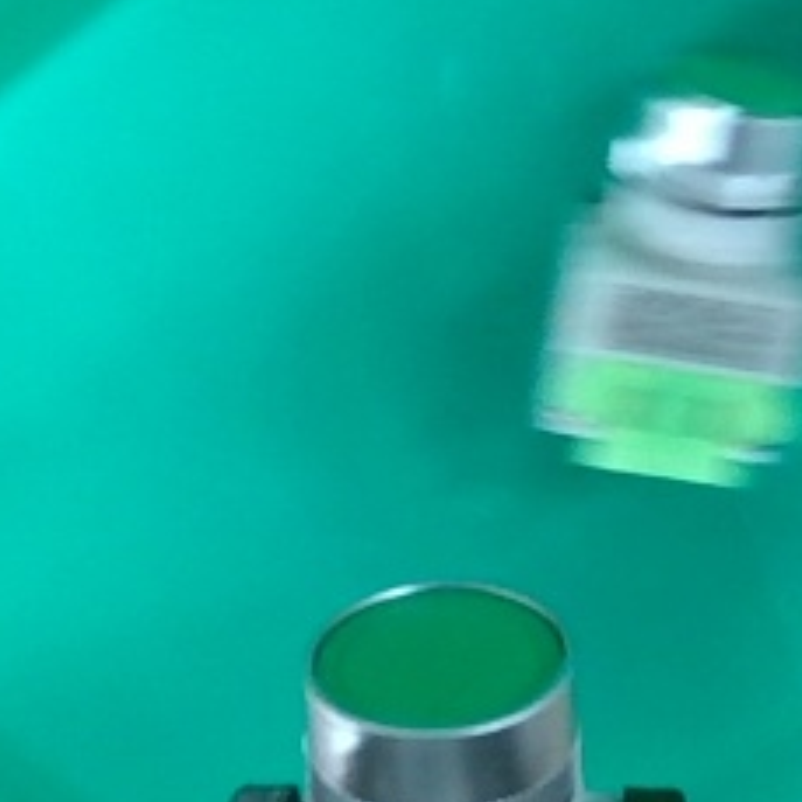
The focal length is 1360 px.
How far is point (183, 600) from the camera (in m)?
0.271
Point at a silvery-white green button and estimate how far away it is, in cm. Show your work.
Position in the image: (439, 684)
Edges: (309, 724), (572, 724)
Size in pixels = 572 - 309 = 263 px
Actual size ~ 2.6 cm
Distance = focal length * actual size / size in pixels = 1360 * 2.6 / 263 = 13.4 cm
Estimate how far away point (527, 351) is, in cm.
24.7
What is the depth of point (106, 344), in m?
0.245
